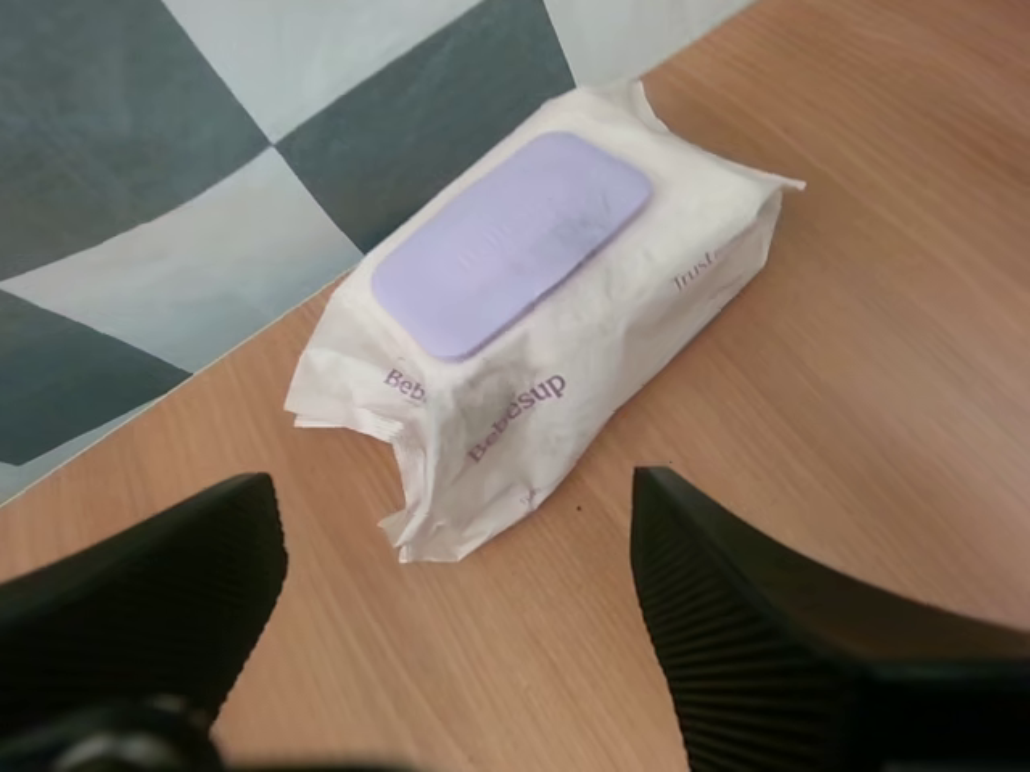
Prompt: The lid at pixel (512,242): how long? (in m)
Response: Approx. 0.110 m

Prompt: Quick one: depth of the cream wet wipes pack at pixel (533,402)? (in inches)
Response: Approx. 9.6 in

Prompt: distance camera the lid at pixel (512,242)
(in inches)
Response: Approx. 9.5 in

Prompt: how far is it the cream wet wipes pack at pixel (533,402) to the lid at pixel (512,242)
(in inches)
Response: Approx. 2.5 in

